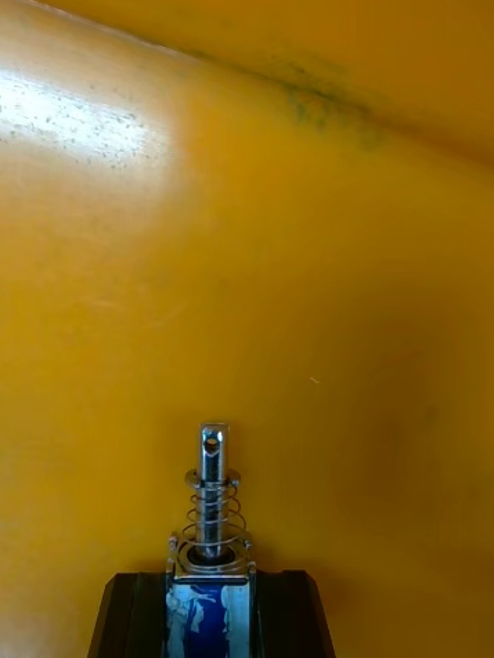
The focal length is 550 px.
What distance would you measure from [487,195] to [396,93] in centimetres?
2.4

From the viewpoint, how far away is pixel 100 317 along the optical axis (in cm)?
9.5

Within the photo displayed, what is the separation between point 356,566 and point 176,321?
0.060m

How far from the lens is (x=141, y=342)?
96mm

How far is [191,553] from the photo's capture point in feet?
0.311

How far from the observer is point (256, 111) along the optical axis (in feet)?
0.301

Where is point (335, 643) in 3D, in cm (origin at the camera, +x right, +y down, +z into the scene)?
(1.8, 6.4, 11.0)

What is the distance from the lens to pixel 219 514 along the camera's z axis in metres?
0.095

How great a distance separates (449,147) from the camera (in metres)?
0.095

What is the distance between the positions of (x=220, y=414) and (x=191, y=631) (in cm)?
3.7

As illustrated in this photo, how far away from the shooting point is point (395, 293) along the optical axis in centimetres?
9.9

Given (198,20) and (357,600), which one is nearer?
(198,20)

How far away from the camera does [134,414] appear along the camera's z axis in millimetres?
98

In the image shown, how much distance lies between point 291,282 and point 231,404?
0.080 ft

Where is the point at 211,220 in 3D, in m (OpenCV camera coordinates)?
(-0.006, -0.019, 0.094)

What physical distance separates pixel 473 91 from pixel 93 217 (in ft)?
0.224

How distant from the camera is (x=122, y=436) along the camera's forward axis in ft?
0.324

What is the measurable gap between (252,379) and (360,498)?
0.032 m

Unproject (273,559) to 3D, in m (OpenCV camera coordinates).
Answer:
(0.005, 0.045, 0.106)
